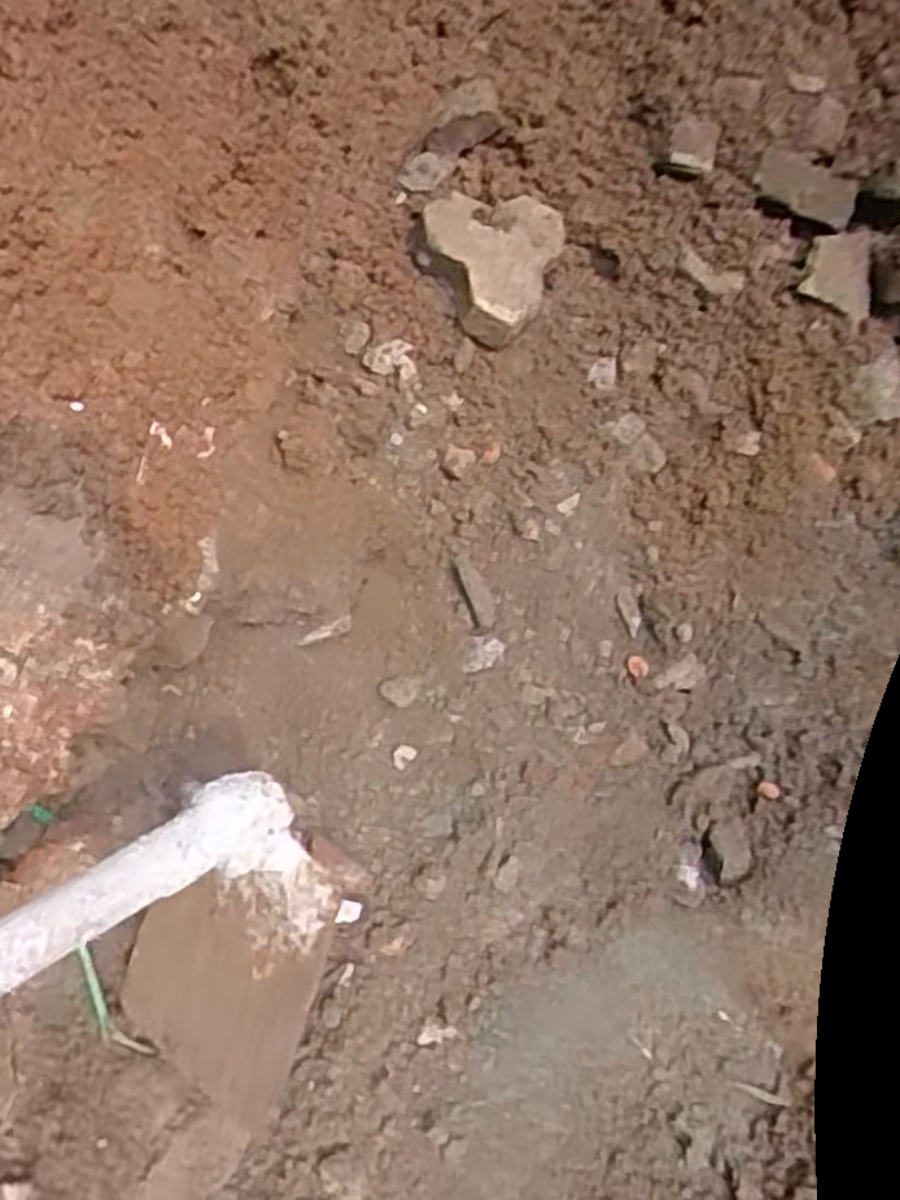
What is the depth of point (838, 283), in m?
1.130
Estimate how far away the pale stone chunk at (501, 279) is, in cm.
105.2
